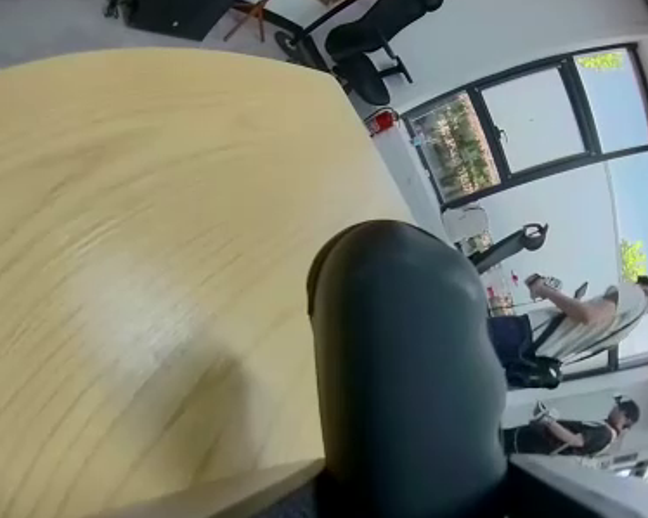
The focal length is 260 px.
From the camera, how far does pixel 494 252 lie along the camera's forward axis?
1.196 m

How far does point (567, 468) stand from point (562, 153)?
99.31 inches

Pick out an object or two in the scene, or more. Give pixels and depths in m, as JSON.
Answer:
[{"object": "case", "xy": [401, 392], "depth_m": 0.067}]

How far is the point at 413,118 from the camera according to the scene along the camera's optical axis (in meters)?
2.128

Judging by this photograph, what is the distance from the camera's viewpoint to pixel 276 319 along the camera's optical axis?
173mm

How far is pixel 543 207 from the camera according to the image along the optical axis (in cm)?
173.1

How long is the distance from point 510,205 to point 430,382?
7.931 feet

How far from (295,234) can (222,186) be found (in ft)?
0.216

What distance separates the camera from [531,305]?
6.425 feet

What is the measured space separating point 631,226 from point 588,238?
0.453 m

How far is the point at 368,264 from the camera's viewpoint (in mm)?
81

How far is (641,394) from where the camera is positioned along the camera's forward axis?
1.135 metres

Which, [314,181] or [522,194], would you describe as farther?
[522,194]

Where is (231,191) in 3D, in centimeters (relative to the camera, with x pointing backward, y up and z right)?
(-19.1, 4.7, -6.4)

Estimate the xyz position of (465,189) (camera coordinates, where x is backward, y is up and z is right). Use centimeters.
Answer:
(-207.4, 66.0, 116.2)

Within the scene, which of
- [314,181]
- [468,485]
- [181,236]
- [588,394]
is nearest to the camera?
[468,485]

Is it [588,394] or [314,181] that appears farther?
[588,394]

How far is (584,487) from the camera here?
0.031 m
